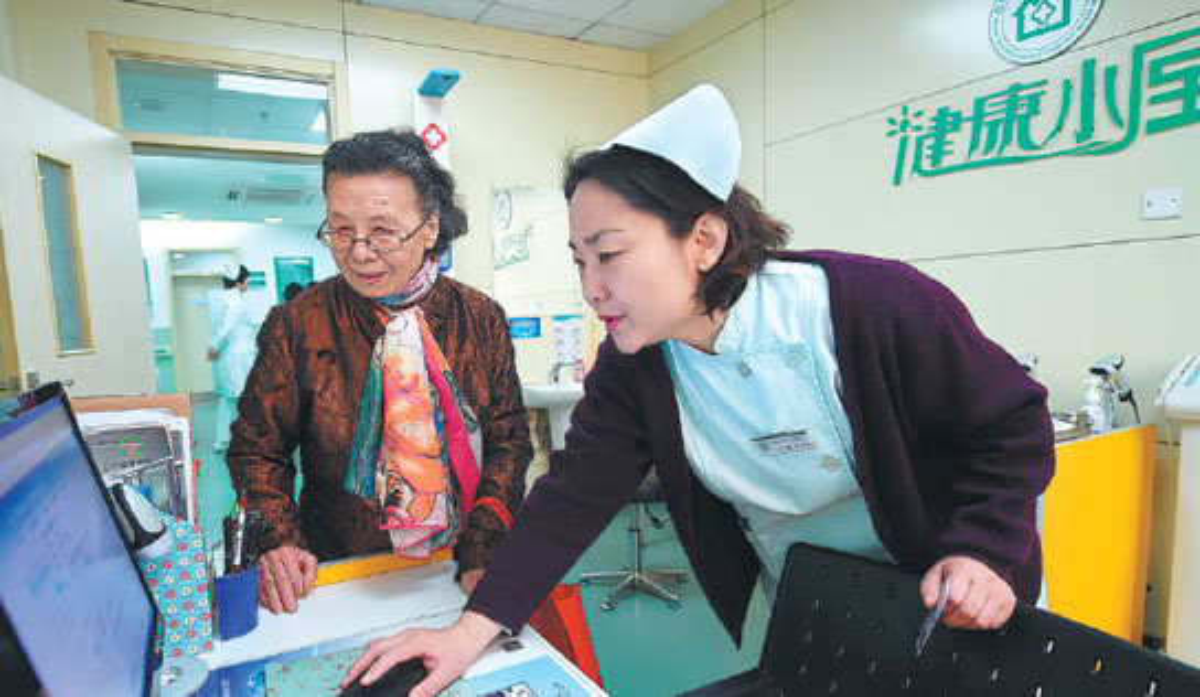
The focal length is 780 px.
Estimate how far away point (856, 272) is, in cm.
103.7
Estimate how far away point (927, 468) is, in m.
1.09
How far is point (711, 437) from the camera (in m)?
1.12
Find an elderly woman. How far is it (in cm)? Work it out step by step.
Position in the image: (382, 387)
Endpoints: (369, 550), (409, 131)
Span in the image = √((409 − 369)² + (550 − 131)²) = 421 px
Physical span ≈ 73.2 cm
Distance from the camera = focal length × physical span / span in the image = 780 × 73.2 / 421 = 135.6 cm
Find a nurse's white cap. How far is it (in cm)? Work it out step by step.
Position in the image: (691, 137)
Endpoints: (643, 120), (740, 157)
Span in the image = √((740 − 643)² + (157 − 120)²) = 104 px
Physical span ≈ 13.1 cm
Distance from the camera = focal length × physical span / span in the image = 780 × 13.1 / 104 = 98.2 cm
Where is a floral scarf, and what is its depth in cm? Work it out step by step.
Position in the image: (415, 431)
Endpoints: (418, 270), (422, 556)
Span in the image = √((422 − 418)² + (556 − 270)²) = 286 px
Physical span ≈ 49.1 cm
Distance from the camera = focal length × physical span / span in the image = 780 × 49.1 / 286 = 133.9 cm
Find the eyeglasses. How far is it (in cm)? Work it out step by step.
Position in the image: (371, 241)
Endpoints: (318, 239), (424, 226)
Span in the image = √((424 − 318)² + (239 − 226)²) = 107 px
Physical span ≈ 18.0 cm
Distance from the camera = focal length × physical span / span in the image = 780 × 18.0 / 107 = 131.2 cm
